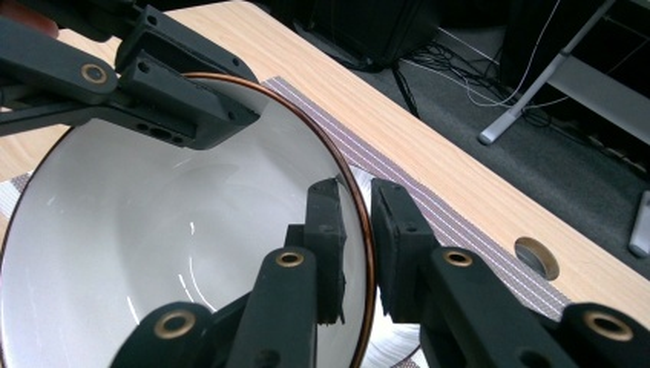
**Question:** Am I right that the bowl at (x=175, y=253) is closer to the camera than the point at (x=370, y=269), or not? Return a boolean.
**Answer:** False

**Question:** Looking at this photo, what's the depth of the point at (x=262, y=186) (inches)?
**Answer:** About 4.9 inches.

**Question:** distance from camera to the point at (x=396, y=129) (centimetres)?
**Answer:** About 42.1 centimetres.

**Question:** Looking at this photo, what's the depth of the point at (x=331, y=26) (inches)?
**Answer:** About 64.6 inches.

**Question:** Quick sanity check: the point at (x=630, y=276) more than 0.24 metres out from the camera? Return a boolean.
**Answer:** True

